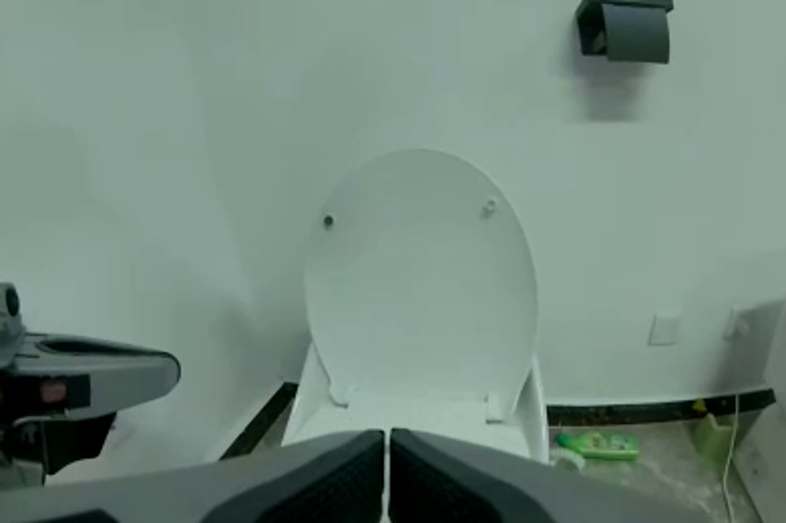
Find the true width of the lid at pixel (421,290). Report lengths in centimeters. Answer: 35.8cm
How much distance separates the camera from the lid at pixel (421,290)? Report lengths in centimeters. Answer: 45.5cm
